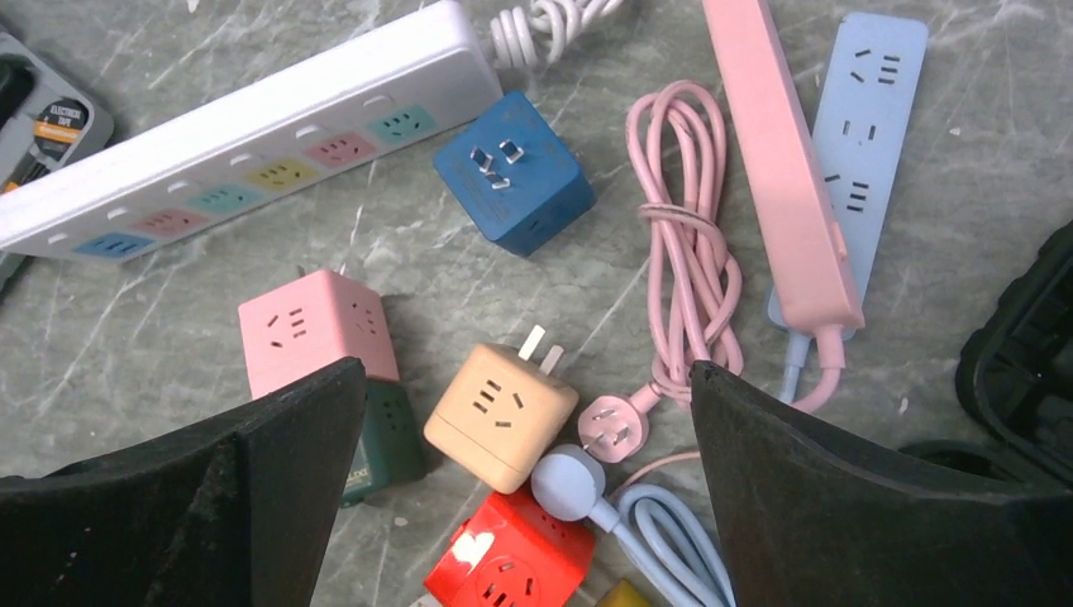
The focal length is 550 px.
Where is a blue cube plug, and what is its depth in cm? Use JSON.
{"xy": [508, 170], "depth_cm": 27.9}
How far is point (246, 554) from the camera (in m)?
0.090
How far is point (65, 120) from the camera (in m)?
0.387
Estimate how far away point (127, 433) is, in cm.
37.1
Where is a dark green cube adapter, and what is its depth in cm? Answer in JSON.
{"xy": [389, 464], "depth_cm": 28.0}
